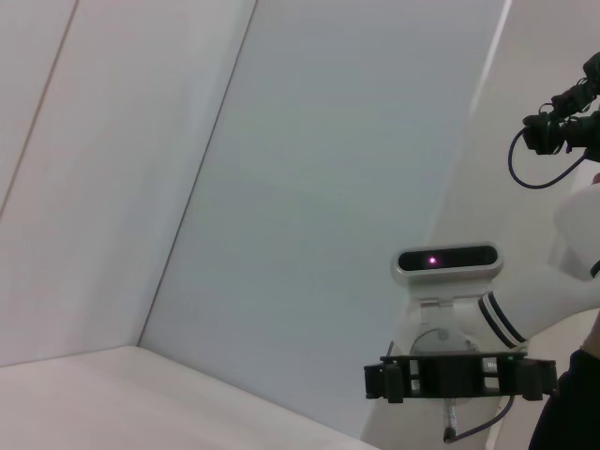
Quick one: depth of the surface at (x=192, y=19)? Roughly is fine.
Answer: About 777 millimetres.
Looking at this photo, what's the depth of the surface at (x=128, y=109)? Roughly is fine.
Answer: About 712 millimetres.
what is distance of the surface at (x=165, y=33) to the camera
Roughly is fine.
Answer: About 731 millimetres.
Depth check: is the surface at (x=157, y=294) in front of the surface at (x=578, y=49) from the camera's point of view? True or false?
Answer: True.
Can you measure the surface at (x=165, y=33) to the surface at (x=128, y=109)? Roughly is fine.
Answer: About 110 millimetres.
